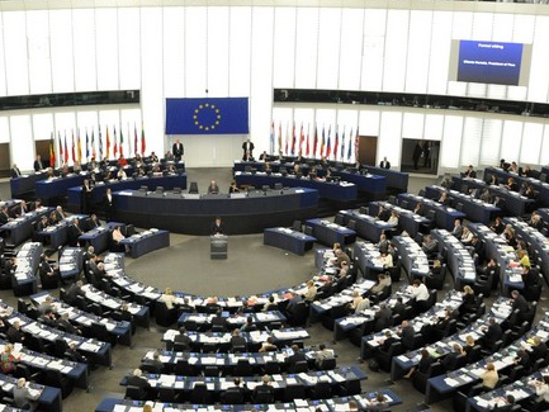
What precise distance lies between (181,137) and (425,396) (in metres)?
24.3

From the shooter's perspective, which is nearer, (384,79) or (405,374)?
(405,374)

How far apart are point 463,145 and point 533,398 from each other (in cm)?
2380

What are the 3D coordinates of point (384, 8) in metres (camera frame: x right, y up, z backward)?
(5.08, 9.14, -38.63)

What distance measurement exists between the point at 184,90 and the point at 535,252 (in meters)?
19.9

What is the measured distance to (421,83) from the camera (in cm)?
3911

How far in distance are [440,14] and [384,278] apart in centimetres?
1839

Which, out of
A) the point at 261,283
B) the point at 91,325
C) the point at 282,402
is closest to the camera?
the point at 282,402

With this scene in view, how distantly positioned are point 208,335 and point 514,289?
29.8 ft

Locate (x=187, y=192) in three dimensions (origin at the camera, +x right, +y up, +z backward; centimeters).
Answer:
(-356, 56, -3297)

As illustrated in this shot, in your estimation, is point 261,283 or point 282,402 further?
point 261,283

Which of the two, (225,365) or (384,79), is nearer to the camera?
(225,365)

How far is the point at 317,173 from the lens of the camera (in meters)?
35.3

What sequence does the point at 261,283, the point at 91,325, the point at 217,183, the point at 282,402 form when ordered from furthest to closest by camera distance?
the point at 217,183 → the point at 261,283 → the point at 91,325 → the point at 282,402

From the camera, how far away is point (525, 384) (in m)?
17.4

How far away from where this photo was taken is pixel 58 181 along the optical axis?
110 feet

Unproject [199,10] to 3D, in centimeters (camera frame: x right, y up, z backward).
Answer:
(-358, 928, -3915)

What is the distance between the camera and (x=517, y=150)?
127 ft

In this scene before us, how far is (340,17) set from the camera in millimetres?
39099

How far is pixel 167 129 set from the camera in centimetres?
3952

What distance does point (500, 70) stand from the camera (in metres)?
37.6

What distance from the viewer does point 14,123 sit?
38304 mm

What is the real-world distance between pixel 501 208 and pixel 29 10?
74.1 ft
